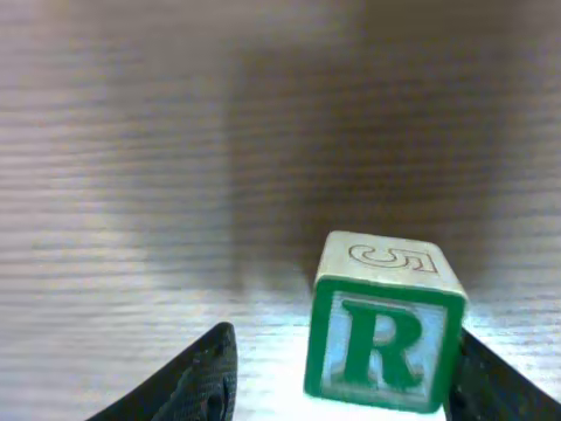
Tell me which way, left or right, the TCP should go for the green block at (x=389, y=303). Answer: right
